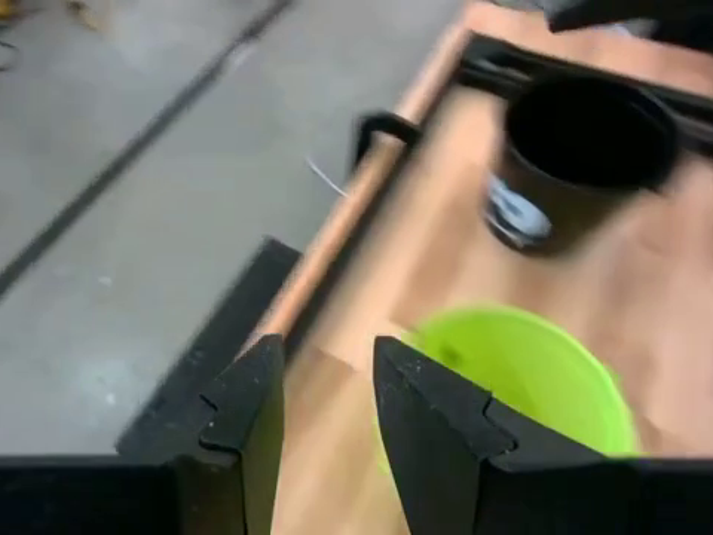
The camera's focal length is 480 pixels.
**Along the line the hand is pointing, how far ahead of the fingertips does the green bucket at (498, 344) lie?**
20.9 cm

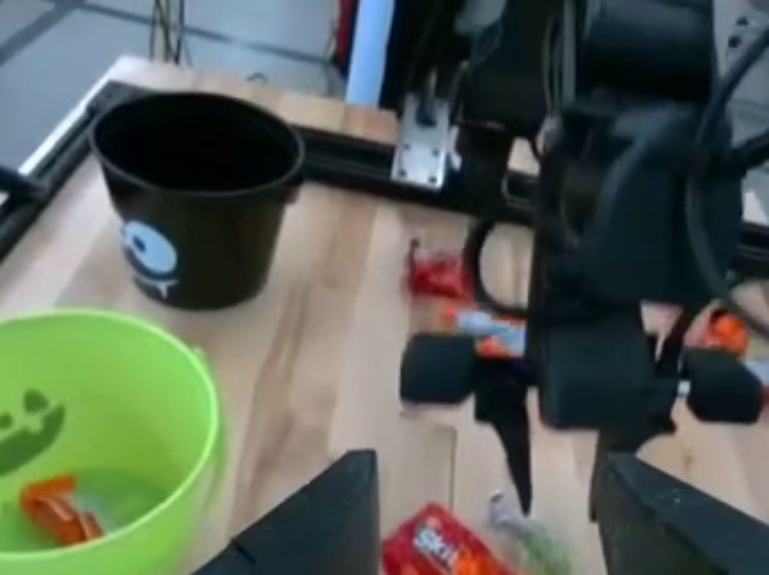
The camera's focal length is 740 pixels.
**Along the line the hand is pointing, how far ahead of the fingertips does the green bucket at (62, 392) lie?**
28.1 cm

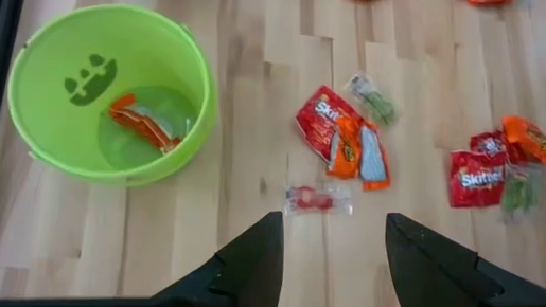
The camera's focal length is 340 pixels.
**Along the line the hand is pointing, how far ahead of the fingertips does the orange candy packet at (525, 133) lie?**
33.6 cm

